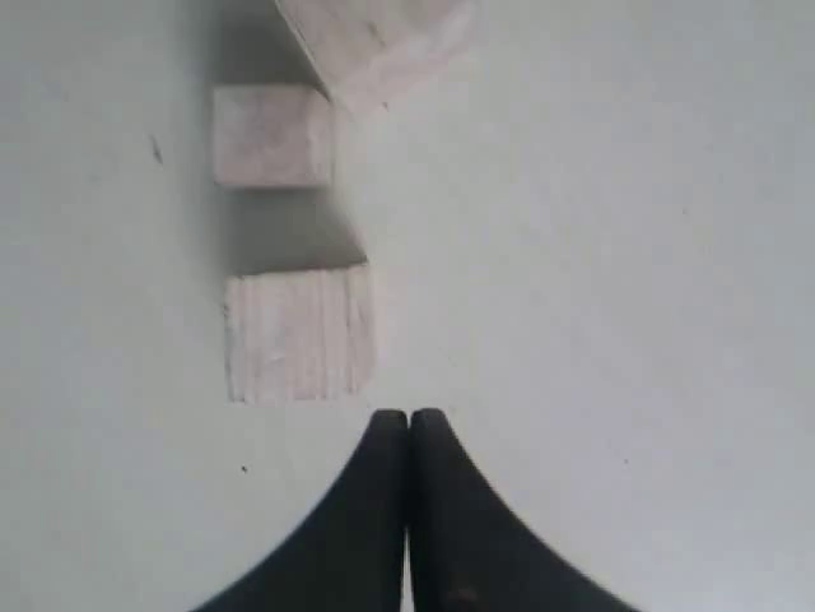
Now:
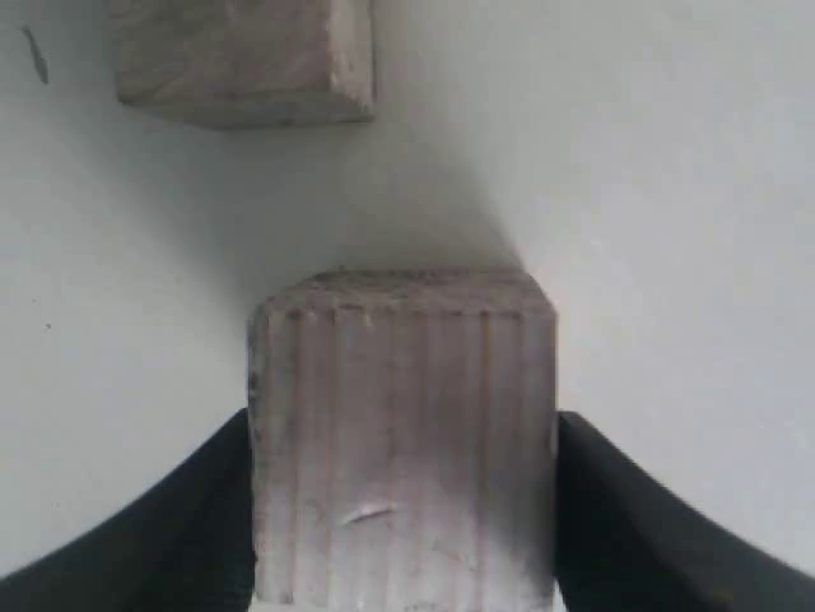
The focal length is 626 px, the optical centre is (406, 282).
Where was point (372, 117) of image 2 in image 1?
[330, 188]
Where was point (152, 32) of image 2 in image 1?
[230, 155]
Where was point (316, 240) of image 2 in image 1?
[299, 250]
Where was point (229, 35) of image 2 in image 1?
[264, 157]
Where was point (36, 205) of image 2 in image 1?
[147, 227]
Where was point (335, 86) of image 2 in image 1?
[310, 180]
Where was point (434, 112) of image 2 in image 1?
[362, 187]
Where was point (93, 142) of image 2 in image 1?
[181, 195]
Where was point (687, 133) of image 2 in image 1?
[485, 203]
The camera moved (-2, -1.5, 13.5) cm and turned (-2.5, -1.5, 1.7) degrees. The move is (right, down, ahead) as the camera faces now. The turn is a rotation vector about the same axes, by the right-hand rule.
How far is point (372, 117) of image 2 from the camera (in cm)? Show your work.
Same point in image 1: (330, 188)
Lens distortion: small
Without the rotation = (330, 188) rotated by (2.5, 1.5, -1.7) degrees = (343, 162)
Parallax in y = 162 − 117 = 45 px
Pixels from centre = 162 − 282 = -120 px
Depth = (focal length × move down − pixels from centre × move ahead) / parallax = (626 × (-1.5) − (-120) × 13.5) / 45 = (-939 − (-1620)) / 45 = 681 / 45 = 15.1 cm
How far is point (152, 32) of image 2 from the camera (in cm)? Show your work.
Same point in image 1: (230, 155)
Lens distortion: small
Without the rotation = (230, 155) rotated by (2.5, 1.5, -1.7) degrees = (242, 132)
Parallax in y = 132 − 32 = 100 px
Pixels from centre = 132 − 282 = -150 px
Depth = (focal length × move down − pixels from centre × move ahead) / parallax = (626 × (-1.5) − (-150) × 13.5) / 100 = (-939 − (-2025)) / 100 = 1086 / 100 = 10.9 cm
